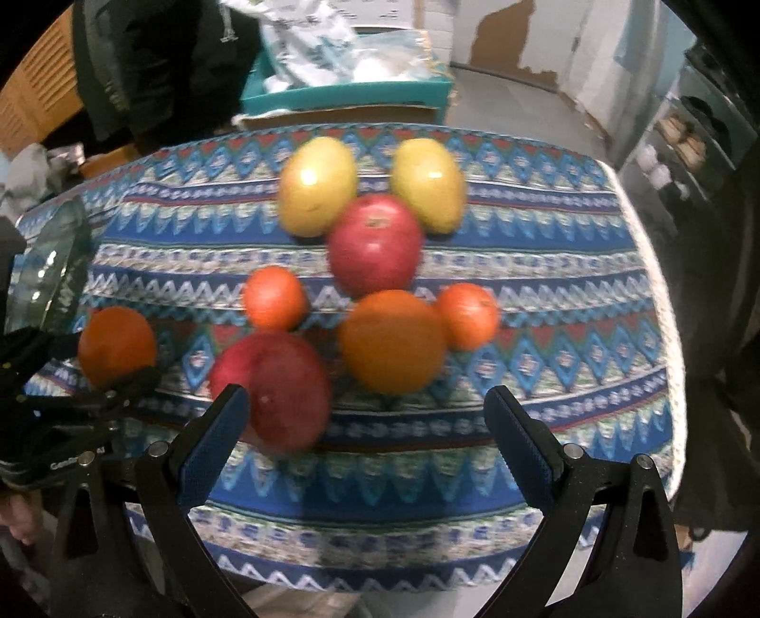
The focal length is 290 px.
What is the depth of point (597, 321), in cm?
20.0
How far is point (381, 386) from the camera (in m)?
0.16
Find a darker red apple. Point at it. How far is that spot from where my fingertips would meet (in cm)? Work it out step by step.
Where the fingertips would meet: at (370, 388), depth ≈ 12.9 cm
Darker red apple: at (375, 241), depth ≈ 17.5 cm
Ahead = object depth - fingertip depth = 17.5 - 12.9 = 4.6 cm
Right of the fingertips ≈ 0.4 cm
Down from the fingertips ≈ -7.7 cm
Straight-line distance = sqrt(ahead^2 + right^2 + down^2) = sqrt(4.6^2 + 0.4^2 + (-7.7)^2) = 9.0 cm
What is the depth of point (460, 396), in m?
0.19
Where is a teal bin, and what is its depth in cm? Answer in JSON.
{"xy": [431, 93], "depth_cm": 37.9}
